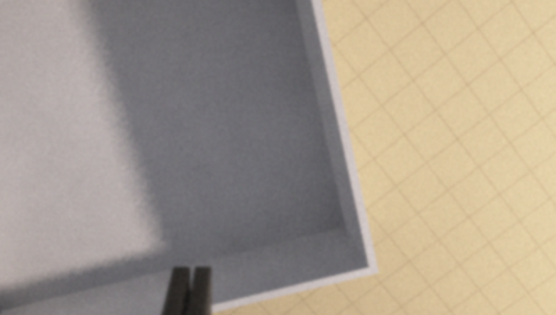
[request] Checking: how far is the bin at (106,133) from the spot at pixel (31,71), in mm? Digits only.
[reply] 49
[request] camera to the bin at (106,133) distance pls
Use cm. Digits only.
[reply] 29
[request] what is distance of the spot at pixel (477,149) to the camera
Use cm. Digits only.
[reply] 31
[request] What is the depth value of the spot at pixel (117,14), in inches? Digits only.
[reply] 11
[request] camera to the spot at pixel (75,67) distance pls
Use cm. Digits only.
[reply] 28
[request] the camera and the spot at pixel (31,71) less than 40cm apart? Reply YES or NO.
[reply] YES
